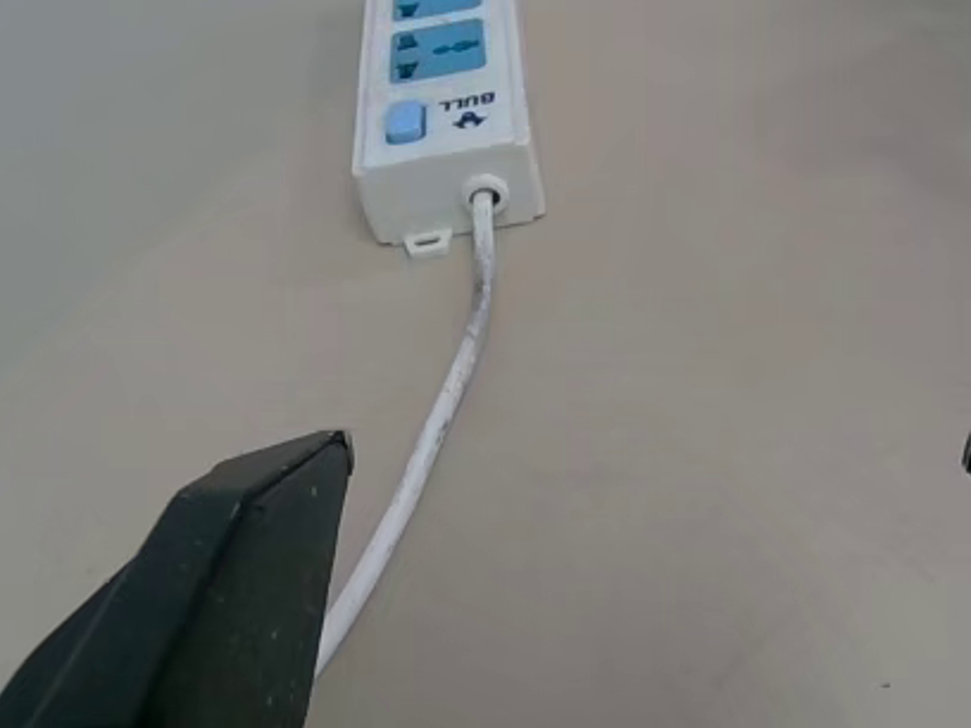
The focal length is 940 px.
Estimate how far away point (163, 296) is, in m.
0.30
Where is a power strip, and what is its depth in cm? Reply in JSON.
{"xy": [441, 117], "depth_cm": 28.6}
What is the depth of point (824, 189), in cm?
28.5
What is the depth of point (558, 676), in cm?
20.7
